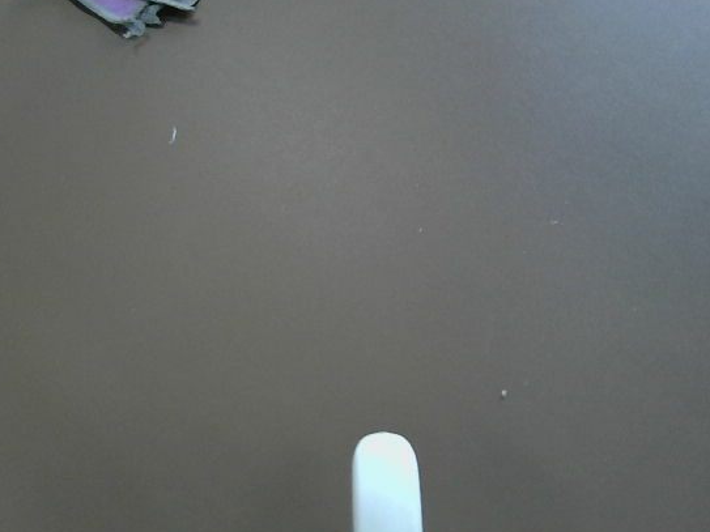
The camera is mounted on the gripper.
For this image, determine the depth of the spot at (315, 465). Reply in plain English.
Answer:
Estimated at 244 millimetres.
Tell me whether the spot at (216, 98) is closer to the camera than the spot at (117, 459). True or false?
Answer:
False.
Straight-line distance, the spot at (216, 98) to the spot at (306, 357)? Reply in plain English.
Answer:
It's about 154 millimetres.
Please give distance of the spot at (26, 519) from the spot at (117, 459). Reply in plain English.
Answer:
I get 47 millimetres.
Can you tell how far the spot at (26, 519) is from the camera? Reply in plain English.
Answer:
259 millimetres, roughly.
If I'm looking through this camera, how far away is the spot at (254, 439)? Reply in plain English.
Answer:
That's 252 millimetres.
